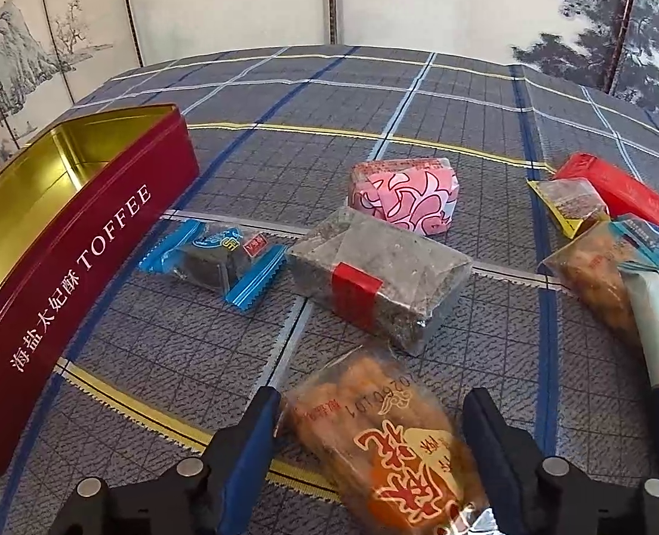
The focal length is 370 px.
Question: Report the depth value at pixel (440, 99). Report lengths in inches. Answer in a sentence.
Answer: The camera is separated from pixel (440, 99) by 11.8in.

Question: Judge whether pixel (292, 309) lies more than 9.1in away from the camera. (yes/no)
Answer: no

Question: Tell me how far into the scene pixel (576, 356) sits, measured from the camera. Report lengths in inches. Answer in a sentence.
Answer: Seen from the camera, pixel (576, 356) lies at a depth of 4.9in.

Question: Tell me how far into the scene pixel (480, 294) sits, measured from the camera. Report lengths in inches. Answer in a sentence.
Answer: In this image, the depth of pixel (480, 294) is roughly 5.9in.

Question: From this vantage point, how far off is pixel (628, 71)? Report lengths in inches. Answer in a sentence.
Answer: The camera is separated from pixel (628, 71) by 15.9in.

